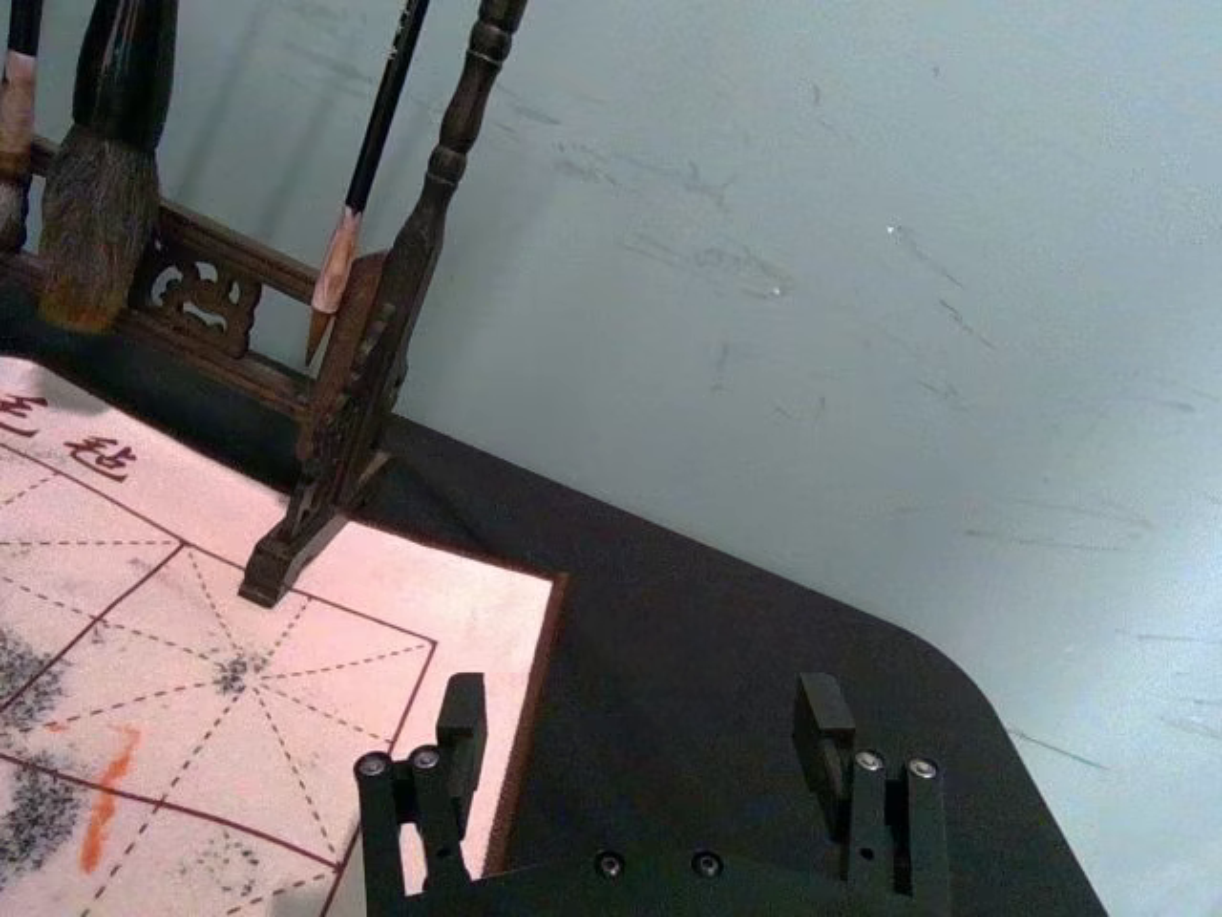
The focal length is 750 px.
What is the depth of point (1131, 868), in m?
0.54
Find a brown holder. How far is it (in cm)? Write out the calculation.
Location: (197, 314)
Edge pixels: (157, 230), (418, 310)
Span in pixels = √((418 − 157)² + (310 − 230)²) = 273 px
True span ≈ 10.0 cm
Distance = focal length × true span / span in pixels = 750 × 10.0 / 273 = 27.5 cm
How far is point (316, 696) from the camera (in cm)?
24.7
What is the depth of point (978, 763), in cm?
37.6
